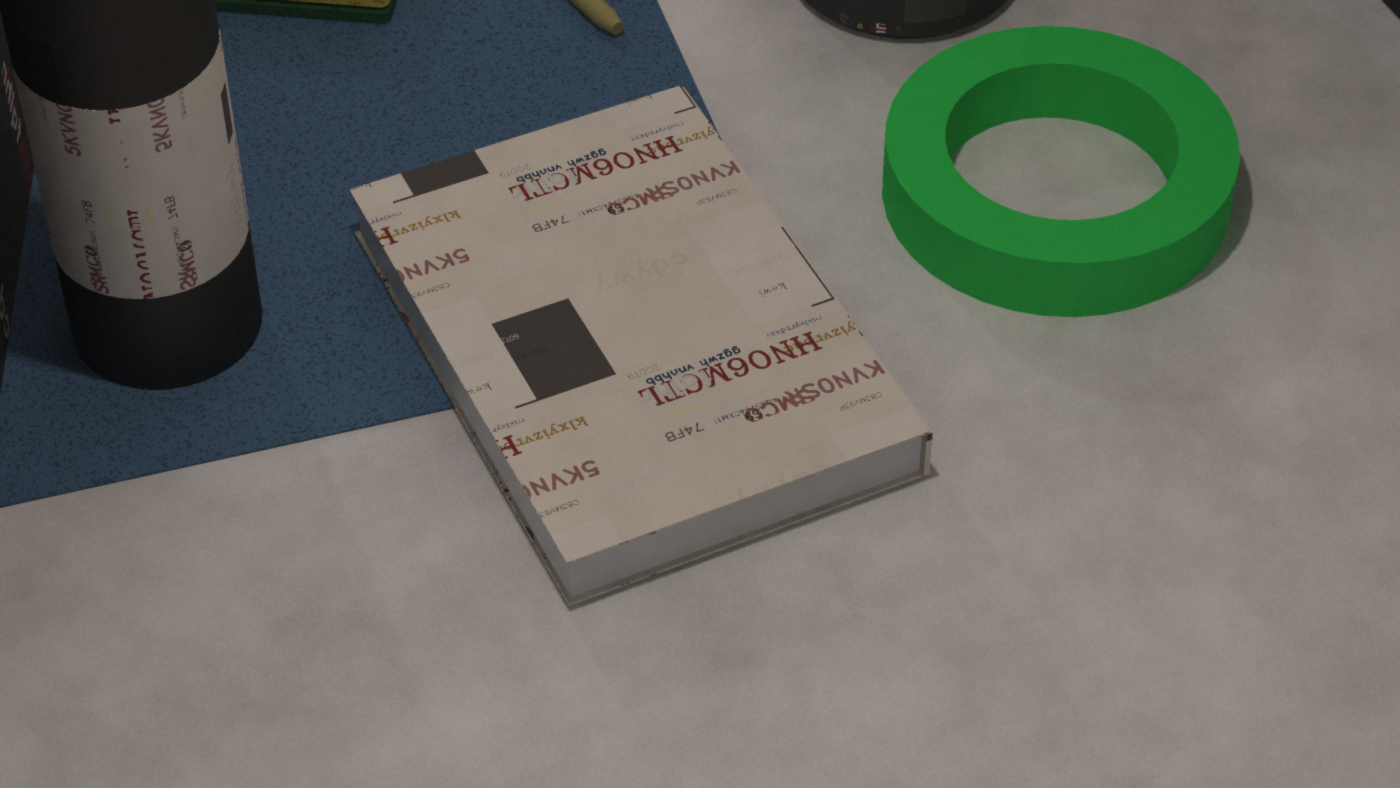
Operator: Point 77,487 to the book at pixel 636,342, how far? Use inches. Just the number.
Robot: 6.9
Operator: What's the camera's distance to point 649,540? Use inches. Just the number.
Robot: 34.1
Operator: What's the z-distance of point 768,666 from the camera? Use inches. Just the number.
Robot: 33.5
